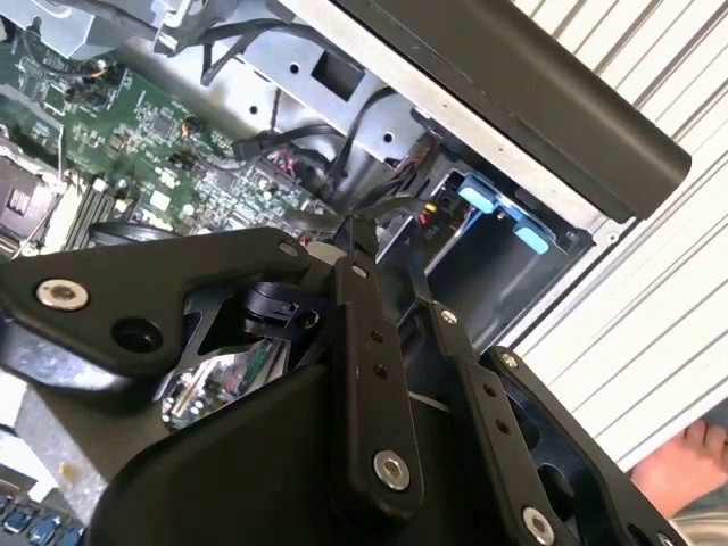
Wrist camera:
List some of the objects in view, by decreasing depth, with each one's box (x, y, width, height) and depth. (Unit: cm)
1. green circuit board: [0, 40, 328, 195]; 33.3 cm
2. black cable: [290, 147, 42, 26]; 32.3 cm
3. black cable: [20, 26, 82, 52]; 31.2 cm
4. black cable: [231, 124, 111, 39]; 31.0 cm
5. black cable: [326, 86, 70, 105]; 26.6 cm
6. black cable: [355, 176, 53, 32]; 26.2 cm
7. black cable: [196, 19, 167, 67]; 21.8 cm
8. black cable: [202, 43, 11, 30]; 21.6 cm

